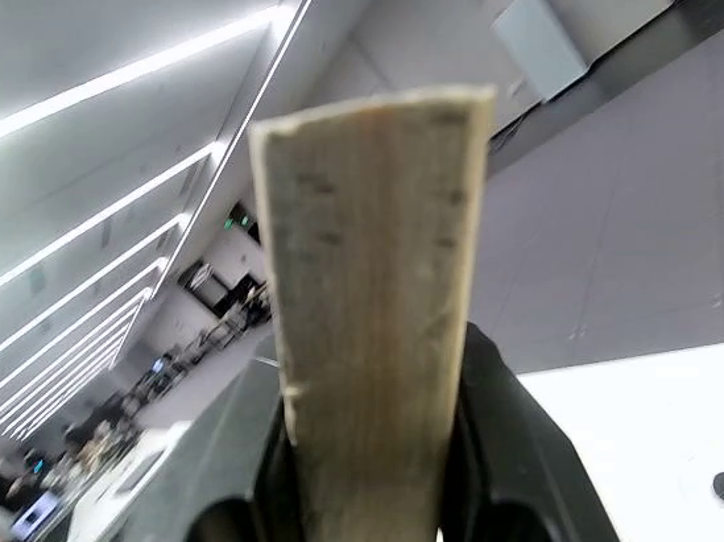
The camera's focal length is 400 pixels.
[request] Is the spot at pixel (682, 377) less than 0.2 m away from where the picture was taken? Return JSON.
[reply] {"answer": false}
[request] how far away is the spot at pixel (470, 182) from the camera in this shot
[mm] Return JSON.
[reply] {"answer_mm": 52}
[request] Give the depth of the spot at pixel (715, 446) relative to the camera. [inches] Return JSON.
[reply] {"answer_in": 11.5}
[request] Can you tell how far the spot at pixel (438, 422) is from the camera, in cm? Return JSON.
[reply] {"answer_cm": 5.8}
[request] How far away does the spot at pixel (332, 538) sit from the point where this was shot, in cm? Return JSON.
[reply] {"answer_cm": 6.6}
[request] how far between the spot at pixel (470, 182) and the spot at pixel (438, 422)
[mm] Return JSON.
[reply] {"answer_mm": 35}
